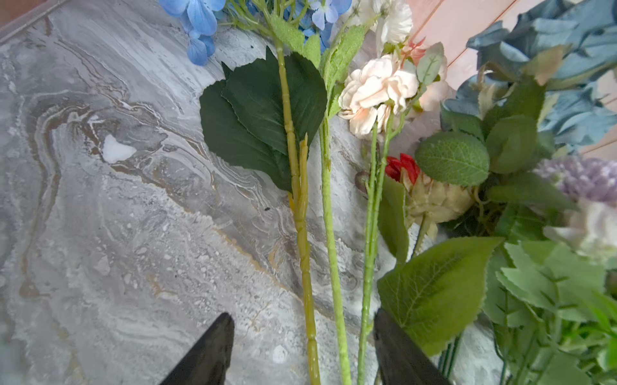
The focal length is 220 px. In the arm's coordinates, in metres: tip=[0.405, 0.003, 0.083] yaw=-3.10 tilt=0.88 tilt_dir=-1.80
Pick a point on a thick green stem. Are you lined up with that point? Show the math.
Thick green stem: at (324, 131)
Where the gripper would land, going straight down: (269, 309)
Gap right in the image ≈ 0.037 m
Gap up in the image ≈ 0.134 m
Image right, in the arm's axes = (cos(yaw), sin(yaw)) = (cos(-3.10), sin(-3.10)) = (-0.999, -0.042)
Image up, in the arm's axes = (-sin(yaw), cos(yaw)) = (0.042, -0.999)
Move = gap right * image right + gap up * image up = 0.037 * (-0.999, -0.042) + 0.134 * (0.042, -0.999) = (-0.031, -0.135) m
New position = tip + move = (0.405, 0.003) + (-0.031, -0.135) = (0.374, -0.132) m
Distance to move = sqrt((-0.031)^2 + (-0.135)^2) = 0.139 m
Lined up (within 0.02 m)? 0.139 >= 0.02, so no
